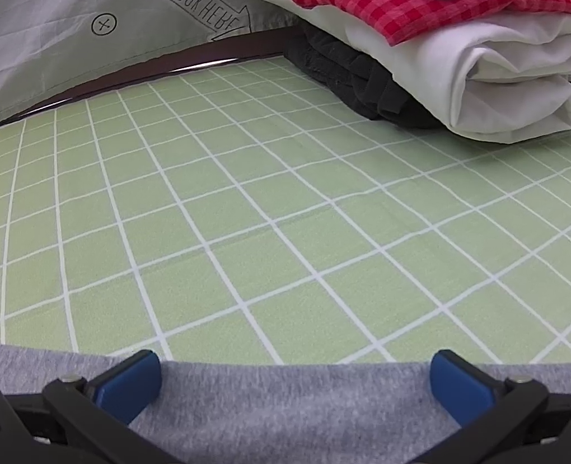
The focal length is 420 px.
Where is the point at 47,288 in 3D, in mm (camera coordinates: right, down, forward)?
(-123, 28, 189)

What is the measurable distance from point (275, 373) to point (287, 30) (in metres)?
0.474

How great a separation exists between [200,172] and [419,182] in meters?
0.144

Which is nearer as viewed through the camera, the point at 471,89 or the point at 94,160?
the point at 471,89

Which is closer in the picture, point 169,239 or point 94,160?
point 169,239

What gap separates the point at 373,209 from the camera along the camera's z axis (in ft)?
0.775

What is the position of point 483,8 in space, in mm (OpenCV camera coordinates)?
(123, -144, 215)

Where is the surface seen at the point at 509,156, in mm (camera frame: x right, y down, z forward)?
(178, -62, 296)

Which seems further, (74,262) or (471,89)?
(471,89)

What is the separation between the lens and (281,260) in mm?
204

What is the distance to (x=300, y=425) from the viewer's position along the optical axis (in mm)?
119

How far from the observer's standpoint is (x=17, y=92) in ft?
1.245

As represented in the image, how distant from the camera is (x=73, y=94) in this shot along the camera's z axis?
1.397 ft

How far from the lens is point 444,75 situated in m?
0.224

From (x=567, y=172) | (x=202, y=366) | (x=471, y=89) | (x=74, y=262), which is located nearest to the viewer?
(x=202, y=366)

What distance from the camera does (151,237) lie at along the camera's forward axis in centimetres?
22.0

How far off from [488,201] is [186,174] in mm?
199

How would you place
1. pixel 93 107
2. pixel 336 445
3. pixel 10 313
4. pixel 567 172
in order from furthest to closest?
pixel 93 107 > pixel 567 172 > pixel 10 313 > pixel 336 445

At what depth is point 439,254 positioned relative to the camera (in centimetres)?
20.5

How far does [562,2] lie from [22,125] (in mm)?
522

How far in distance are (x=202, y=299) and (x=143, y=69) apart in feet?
1.235

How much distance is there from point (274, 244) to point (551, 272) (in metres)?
0.151

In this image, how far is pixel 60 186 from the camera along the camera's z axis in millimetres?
271
